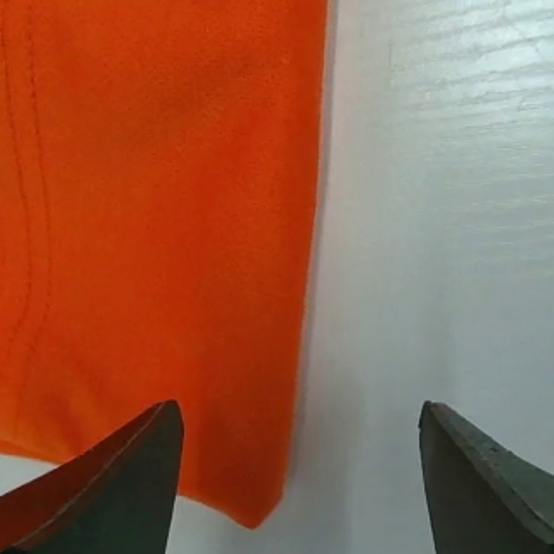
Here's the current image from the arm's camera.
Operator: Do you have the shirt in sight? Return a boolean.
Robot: true
